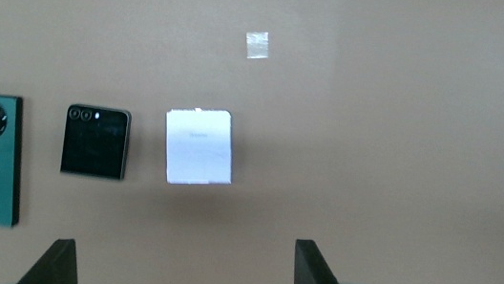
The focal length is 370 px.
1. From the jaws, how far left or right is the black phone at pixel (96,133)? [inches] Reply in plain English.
4.7 in to the left or so.
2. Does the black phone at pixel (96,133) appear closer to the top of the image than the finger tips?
Yes.
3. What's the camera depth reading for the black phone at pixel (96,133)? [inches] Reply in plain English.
Approximately 16.8 in.
